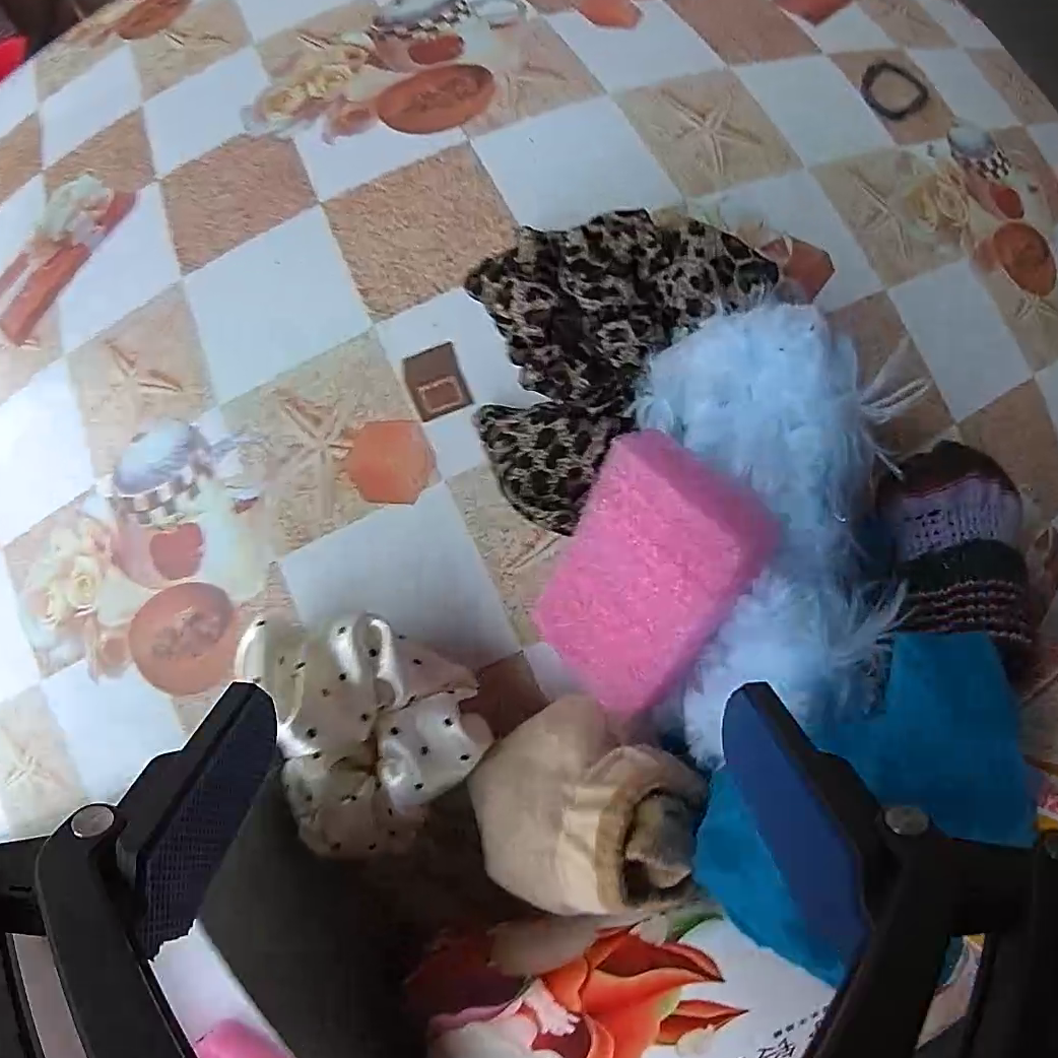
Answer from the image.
Which direction, right or left in the image, do you nudge the leopard scrunchie at (595,319) to move it nearer the cream dotted scrunchie at (377,745)?
Left
Suppose a coordinate system puts the cream dotted scrunchie at (377,745) at a lower x than the pink sponge at (651,568). Toward which image side, right or left, does x increase?
Right
With x increasing rightward, is the step dx from the image centre to the blue cloth at (945,745) positive?
Yes
